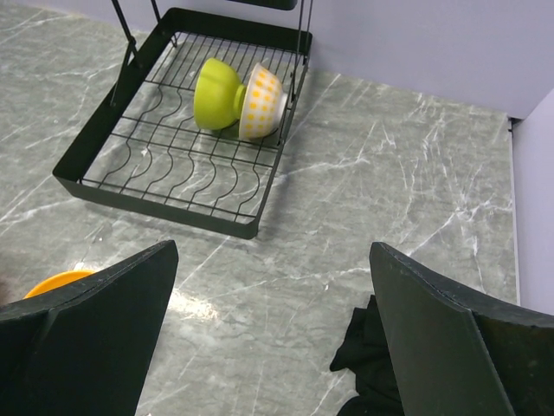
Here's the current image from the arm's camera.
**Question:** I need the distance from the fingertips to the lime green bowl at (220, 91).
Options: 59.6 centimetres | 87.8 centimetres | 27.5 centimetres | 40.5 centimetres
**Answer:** 40.5 centimetres

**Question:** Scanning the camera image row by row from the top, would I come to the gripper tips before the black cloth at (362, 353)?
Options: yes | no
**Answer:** yes

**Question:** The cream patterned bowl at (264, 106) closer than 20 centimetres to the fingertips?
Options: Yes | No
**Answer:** No

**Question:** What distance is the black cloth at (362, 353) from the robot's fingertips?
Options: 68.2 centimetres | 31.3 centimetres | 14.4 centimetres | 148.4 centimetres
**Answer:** 31.3 centimetres

